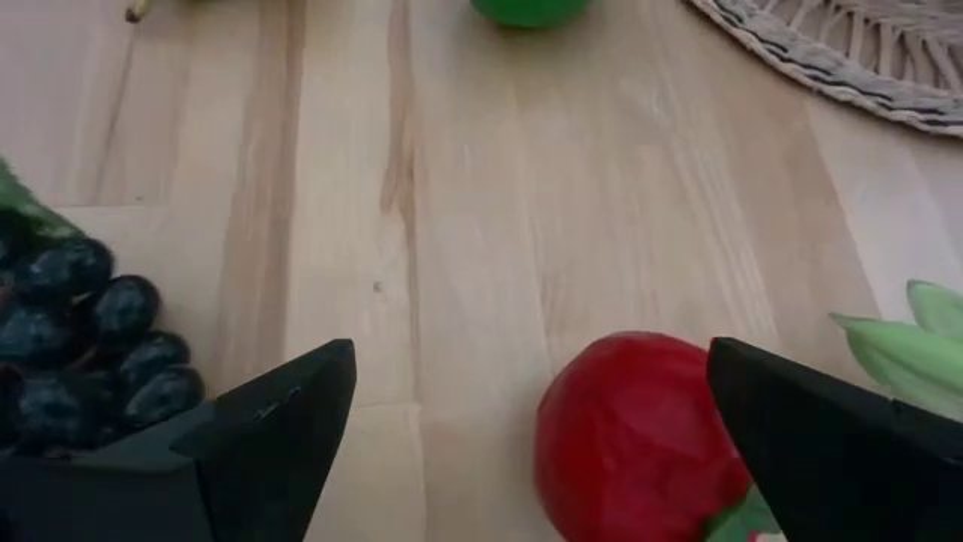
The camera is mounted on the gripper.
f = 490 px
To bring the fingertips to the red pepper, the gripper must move 0.026 m right, 0.027 m down and 0.005 m back.
